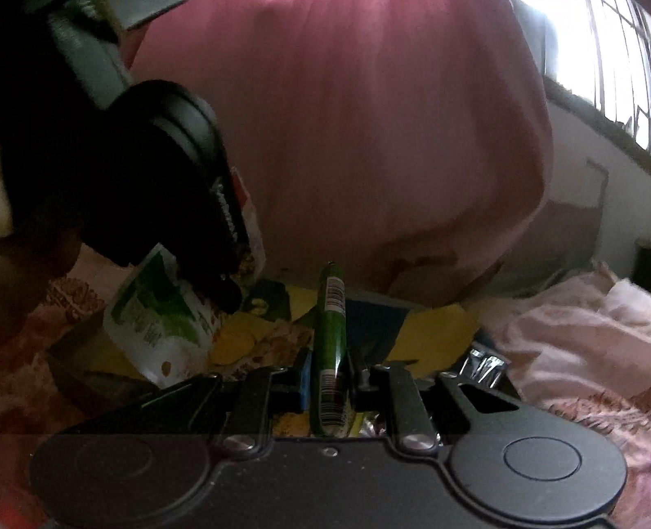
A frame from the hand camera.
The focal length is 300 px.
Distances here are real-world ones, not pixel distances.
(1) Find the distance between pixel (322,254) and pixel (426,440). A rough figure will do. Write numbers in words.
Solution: four hundred sixty-five millimetres
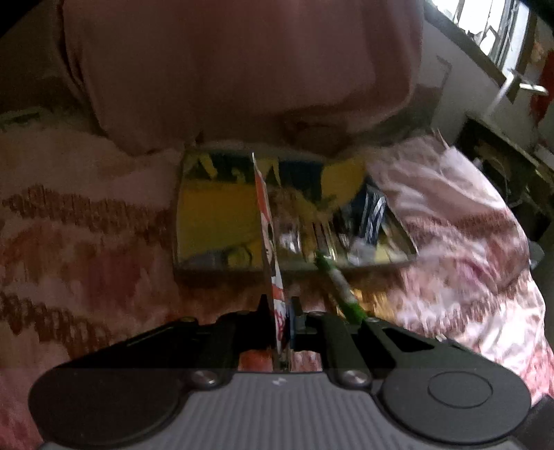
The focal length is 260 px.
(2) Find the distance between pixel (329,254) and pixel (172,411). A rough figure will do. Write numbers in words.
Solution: three hundred eleven millimetres
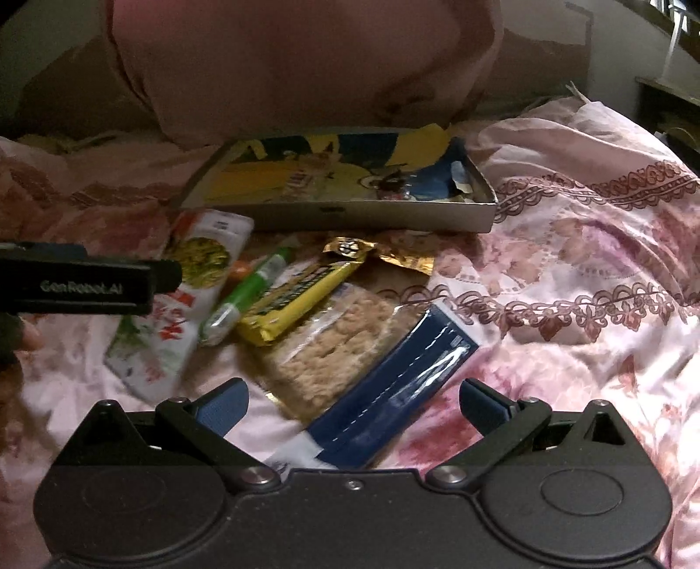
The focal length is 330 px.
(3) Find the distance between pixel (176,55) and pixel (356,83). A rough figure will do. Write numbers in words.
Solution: three hundred ninety-nine millimetres
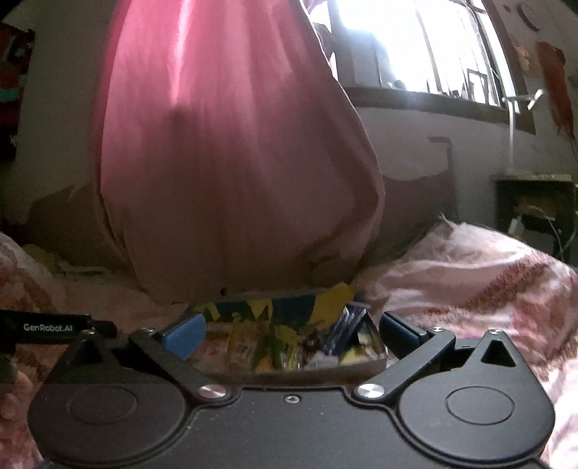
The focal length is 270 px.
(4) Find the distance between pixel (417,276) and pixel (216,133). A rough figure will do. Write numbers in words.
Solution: five hundred eighty-five millimetres
